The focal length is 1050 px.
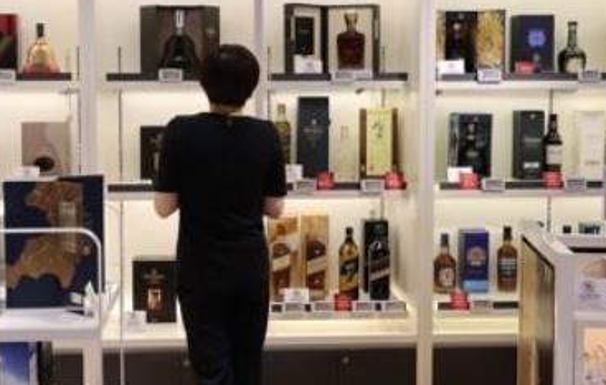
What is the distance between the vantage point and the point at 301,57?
4653mm

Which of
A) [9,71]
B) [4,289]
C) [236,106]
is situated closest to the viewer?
[4,289]

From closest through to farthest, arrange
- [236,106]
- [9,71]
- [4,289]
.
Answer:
[4,289] → [236,106] → [9,71]

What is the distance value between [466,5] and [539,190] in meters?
0.97

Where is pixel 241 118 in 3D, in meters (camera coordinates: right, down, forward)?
(-0.19, -0.23, 3.22)

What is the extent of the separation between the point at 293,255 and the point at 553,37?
158cm

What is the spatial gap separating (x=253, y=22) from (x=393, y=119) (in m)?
0.79

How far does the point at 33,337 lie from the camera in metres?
2.38

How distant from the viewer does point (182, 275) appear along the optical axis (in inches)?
125

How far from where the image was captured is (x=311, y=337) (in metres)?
4.54

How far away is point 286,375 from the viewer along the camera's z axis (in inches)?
178

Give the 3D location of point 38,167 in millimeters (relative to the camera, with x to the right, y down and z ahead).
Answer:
(-1164, -109, 4561)

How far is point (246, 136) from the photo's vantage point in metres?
3.19

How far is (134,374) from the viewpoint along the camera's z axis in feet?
14.5

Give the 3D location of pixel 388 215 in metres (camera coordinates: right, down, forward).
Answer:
(0.41, 0.11, 5.03)

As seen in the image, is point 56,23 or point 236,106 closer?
point 236,106

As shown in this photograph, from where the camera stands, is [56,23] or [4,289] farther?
[56,23]

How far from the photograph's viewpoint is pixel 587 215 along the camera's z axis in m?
5.17

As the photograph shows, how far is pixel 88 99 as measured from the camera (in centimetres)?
443

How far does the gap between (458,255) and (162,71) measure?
1.63 m

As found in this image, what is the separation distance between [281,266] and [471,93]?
1182 mm

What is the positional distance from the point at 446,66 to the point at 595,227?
0.95 m
